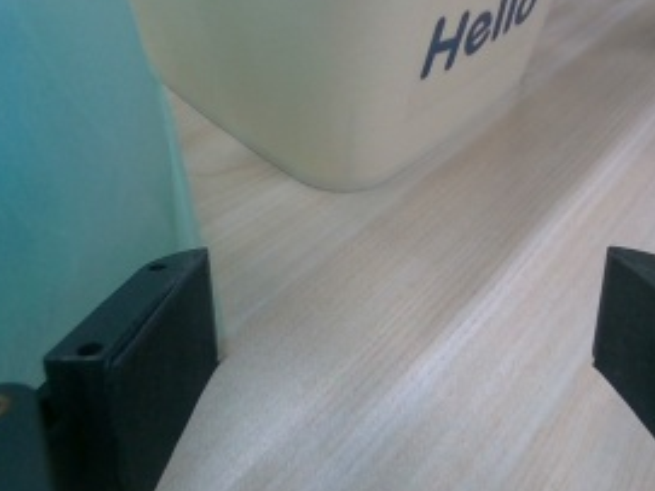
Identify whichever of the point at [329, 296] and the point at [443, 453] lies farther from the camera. the point at [329, 296]
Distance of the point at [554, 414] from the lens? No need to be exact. roughly 141 millimetres
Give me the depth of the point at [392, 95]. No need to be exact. roughly 161 millimetres
